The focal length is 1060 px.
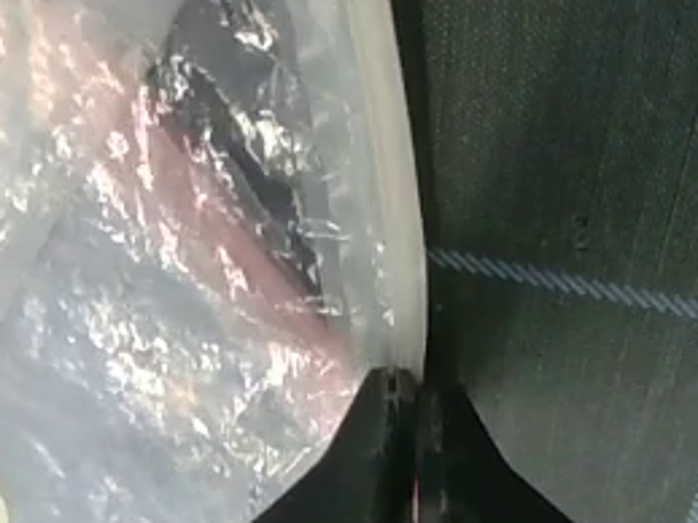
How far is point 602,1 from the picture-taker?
0.11 metres

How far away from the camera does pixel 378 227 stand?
13.1 centimetres

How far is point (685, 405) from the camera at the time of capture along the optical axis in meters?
0.14

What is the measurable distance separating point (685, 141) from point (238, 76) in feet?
0.17

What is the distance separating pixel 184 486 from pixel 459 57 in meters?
0.09

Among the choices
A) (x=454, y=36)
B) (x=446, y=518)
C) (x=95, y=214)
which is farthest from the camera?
(x=95, y=214)

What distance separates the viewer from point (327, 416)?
5.93 inches

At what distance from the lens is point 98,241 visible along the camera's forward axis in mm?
143

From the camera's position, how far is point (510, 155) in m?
0.12

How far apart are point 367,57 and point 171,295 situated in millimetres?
46

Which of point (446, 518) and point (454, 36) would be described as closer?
point (446, 518)

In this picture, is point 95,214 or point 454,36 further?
point 95,214

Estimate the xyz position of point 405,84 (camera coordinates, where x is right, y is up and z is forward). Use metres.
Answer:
(0.007, 0.020, 0.121)

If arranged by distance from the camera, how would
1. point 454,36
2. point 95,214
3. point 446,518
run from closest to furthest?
point 446,518
point 454,36
point 95,214

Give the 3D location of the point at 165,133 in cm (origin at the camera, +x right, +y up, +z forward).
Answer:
(-2.2, 1.5, 13.1)

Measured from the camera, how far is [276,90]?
0.12 m

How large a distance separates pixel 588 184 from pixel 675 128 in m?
0.01

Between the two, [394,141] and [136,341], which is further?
[136,341]

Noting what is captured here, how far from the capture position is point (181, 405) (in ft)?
0.52

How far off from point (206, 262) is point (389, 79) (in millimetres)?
37

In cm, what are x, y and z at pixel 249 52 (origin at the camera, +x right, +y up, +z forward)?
(-1.1, 2.4, 12.1)

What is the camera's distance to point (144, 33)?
4.83 inches

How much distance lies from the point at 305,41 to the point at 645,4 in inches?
1.46
